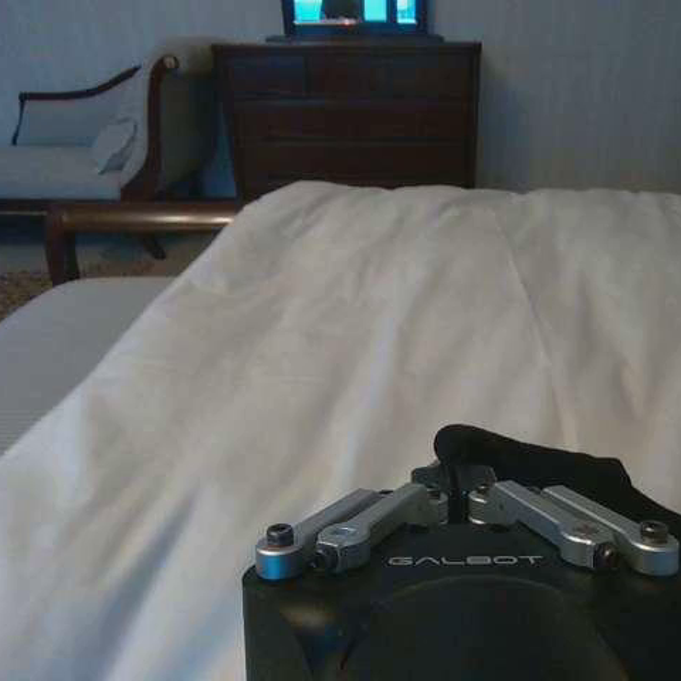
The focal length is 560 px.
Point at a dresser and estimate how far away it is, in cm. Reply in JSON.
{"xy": [348, 112], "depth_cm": 247.6}
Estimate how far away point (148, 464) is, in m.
0.428
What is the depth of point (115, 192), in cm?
241.9
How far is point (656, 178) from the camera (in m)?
3.089
